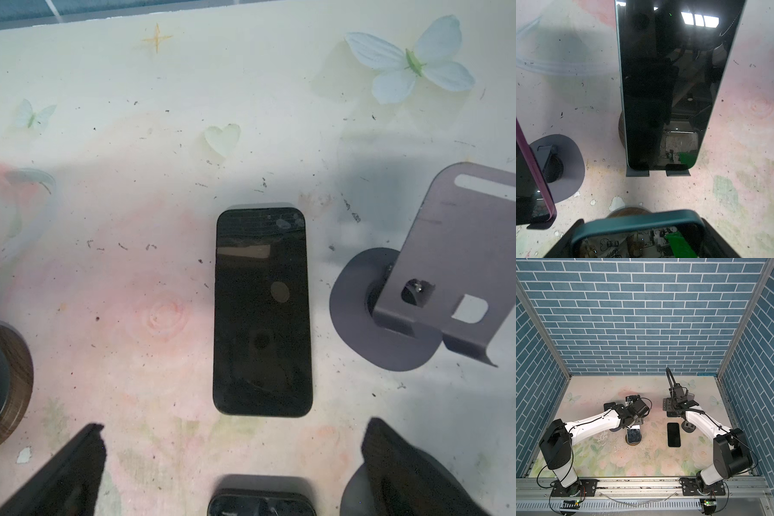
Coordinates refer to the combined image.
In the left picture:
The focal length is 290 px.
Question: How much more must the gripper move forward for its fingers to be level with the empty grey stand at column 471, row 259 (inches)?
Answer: 2.7 inches

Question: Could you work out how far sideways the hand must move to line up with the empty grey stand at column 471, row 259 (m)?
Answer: 0.122 metres right

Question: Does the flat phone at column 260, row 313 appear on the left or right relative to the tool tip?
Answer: Right

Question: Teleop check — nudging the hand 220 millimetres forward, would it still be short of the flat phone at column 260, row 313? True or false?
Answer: False

